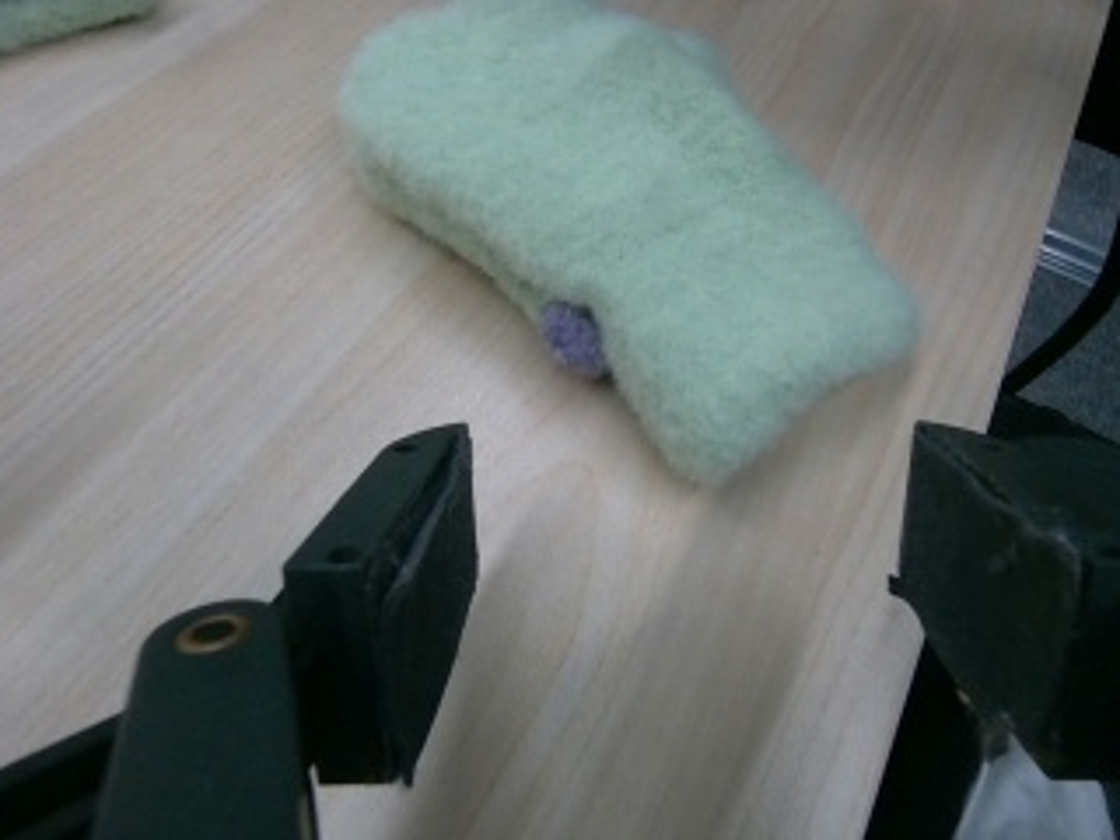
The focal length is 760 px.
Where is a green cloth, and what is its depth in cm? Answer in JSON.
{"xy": [565, 148], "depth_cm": 13.3}
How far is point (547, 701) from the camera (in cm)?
11.0
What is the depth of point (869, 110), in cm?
19.3
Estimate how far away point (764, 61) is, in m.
0.198
